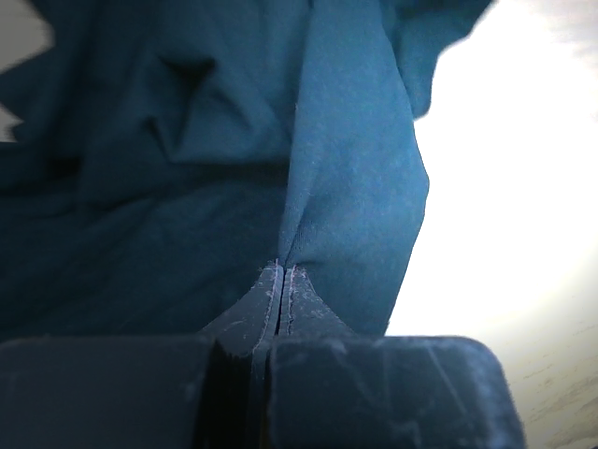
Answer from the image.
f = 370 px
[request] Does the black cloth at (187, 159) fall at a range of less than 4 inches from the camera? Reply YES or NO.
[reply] NO
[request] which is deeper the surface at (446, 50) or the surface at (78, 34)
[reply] the surface at (446, 50)
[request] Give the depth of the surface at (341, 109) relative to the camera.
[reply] 9.2 inches
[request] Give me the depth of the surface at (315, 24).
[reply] 9.6 inches
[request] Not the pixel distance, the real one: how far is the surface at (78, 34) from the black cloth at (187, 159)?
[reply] 4.0 inches
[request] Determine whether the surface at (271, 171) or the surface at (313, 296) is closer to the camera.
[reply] the surface at (313, 296)
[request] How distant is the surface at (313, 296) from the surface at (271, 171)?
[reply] 6.0 inches
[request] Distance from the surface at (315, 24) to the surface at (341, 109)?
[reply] 2.5 inches
